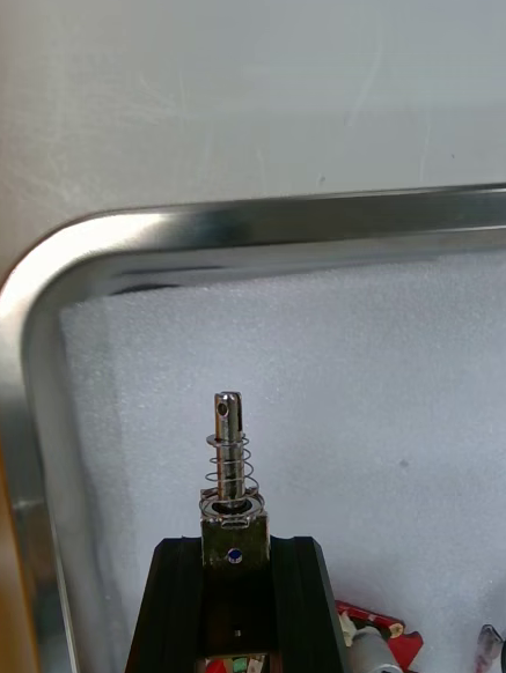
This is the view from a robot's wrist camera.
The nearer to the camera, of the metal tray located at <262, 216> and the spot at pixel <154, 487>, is the metal tray located at <262, 216>.
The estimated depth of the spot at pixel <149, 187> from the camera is 0.141 meters.
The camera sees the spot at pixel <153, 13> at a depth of 0.134 meters.
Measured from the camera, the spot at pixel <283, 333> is 0.149 meters away.
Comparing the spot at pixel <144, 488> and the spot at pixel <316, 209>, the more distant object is the spot at pixel <144, 488>.
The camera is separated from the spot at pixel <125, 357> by 0.143 meters.
